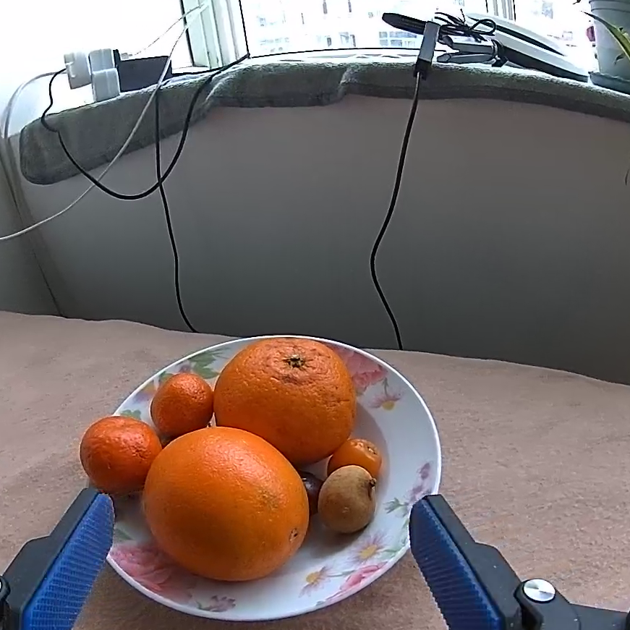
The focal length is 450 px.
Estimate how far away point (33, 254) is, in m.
0.60
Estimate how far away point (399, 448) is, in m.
0.22
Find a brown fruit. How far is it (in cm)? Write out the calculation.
Position in the image: (349, 489)
Endpoints: (344, 533), (349, 465)
Size in pixels = sqrt((349 - 344)^2 + (533 - 465)^2) = 68 px
Physical size: about 3.1 cm
Depth = focal length * physical size / size in pixels = 450 * 3.1 / 68 = 20.5 cm
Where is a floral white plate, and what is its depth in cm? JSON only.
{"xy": [329, 567], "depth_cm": 17.6}
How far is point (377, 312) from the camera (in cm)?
44.4
